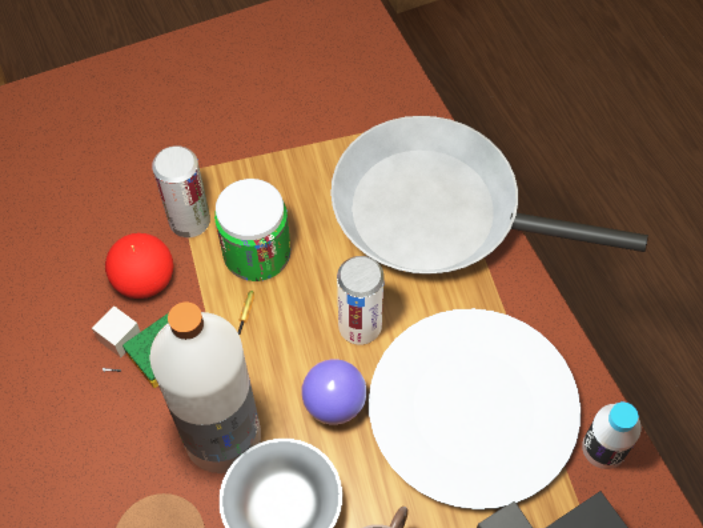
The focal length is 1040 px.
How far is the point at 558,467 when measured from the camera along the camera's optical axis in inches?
46.63

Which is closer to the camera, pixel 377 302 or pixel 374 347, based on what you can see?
pixel 377 302

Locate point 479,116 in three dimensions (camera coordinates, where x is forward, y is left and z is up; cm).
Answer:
(231.4, -28.7, 32.8)

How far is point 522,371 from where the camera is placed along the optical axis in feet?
4.11

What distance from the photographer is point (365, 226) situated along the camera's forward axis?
1354mm

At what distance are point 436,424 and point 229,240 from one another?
325 mm

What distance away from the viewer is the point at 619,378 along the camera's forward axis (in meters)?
2.01

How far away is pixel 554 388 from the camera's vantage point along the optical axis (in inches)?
48.61

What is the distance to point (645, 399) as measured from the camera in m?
1.98

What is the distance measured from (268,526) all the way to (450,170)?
0.53 m

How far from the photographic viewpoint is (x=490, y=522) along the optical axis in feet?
3.70

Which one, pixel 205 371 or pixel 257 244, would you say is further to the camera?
pixel 257 244

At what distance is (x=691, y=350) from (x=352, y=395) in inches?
42.96

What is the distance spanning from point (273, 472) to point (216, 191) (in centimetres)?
39.4

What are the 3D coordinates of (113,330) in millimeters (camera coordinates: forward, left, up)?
(1248, 279, -77)

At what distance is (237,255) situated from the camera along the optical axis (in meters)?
1.26

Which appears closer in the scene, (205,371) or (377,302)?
(205,371)
